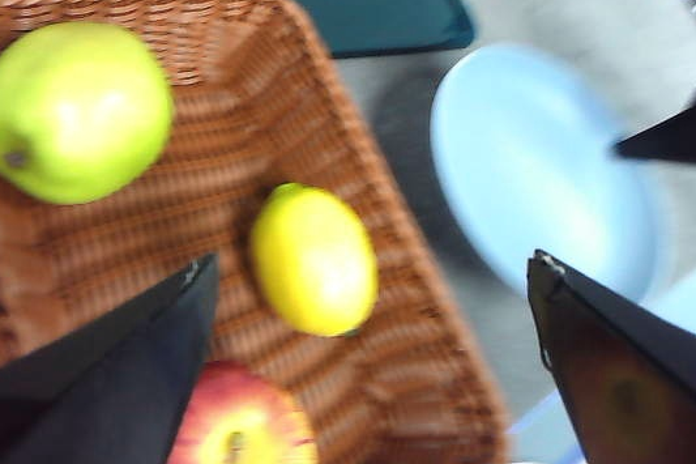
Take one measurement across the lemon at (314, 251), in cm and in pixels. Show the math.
Physical size ~ 7.2 cm
Endpoints: (314, 187), (314, 333)
Size in the image = 333 - 187 = 146 px
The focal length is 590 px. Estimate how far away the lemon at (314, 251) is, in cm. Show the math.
Distance = focal length * physical size / size in the image = 590 * 7.2 / 146 = 29.1 cm
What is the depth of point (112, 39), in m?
0.26
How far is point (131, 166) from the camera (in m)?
0.26
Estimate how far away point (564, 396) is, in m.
0.12
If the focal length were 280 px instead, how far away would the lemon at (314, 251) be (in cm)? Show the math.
Distance = focal length * physical size / size in the image = 280 * 7.2 / 146 = 13.8 cm
